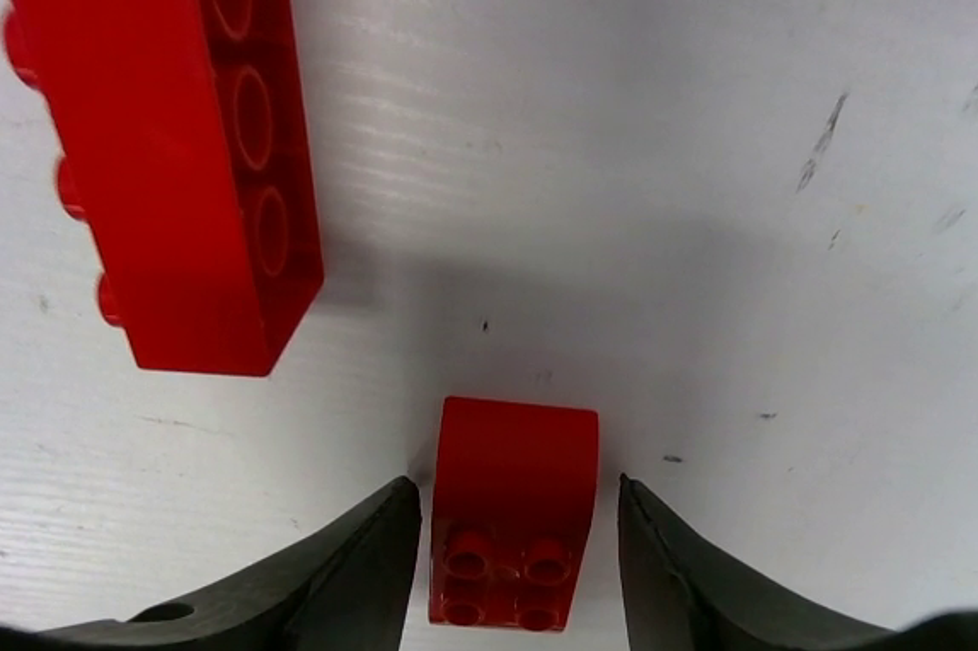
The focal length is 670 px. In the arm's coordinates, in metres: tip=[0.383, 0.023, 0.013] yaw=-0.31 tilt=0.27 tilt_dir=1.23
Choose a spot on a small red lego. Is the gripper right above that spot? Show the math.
Small red lego: at (513, 495)
Where the gripper would land: (517, 493)
Error right in the image ≈ 0.000 m
Error up in the image ≈ 0.014 m
Image right, in the arm's axes = (cos(yaw), sin(yaw)) = (cos(-0.31), sin(-0.31)) = (0.952, -0.305)
Image up, in the arm's axes = (-sin(yaw), cos(yaw)) = (0.305, 0.952)
Move = error right × image right + error up × image up = 0.000 × (0.952, -0.305) + 0.014 × (0.305, 0.952) = (0.004, 0.013) m
Target = tip + move = (0.383, 0.023) + (0.004, 0.013) = (0.387, 0.036) m
Length of the move = √(0.004² + 0.013²) = 0.014 m
Lined up (within 0.02 m)? 0.014 < 0.02, so yes
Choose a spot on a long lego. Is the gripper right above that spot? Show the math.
Long lego: at (172, 171)
Where the gripper would land: (517, 493)
Error right in the image ≈ -0.039 m
Error up in the image ≈ 0.078 m
Image right, in the arm's axes = (cos(yaw), sin(yaw)) = (cos(-0.31), sin(-0.31)) = (0.952, -0.305)
Image up, in the arm's axes = (-sin(yaw), cos(yaw)) = (0.305, 0.952)
Move = error right × image right + error up × image up = -0.039 × (0.952, -0.305) + 0.078 × (0.305, 0.952) = (-0.013, 0.086) m
Target = tip + move = (0.383, 0.023) + (-0.013, 0.086) = (0.370, 0.109) m
Length of the move = √((-0.013)² + 0.086²) = 0.087 m
Lined up (within 0.02 m)? 0.087 ≥ 0.02, so no
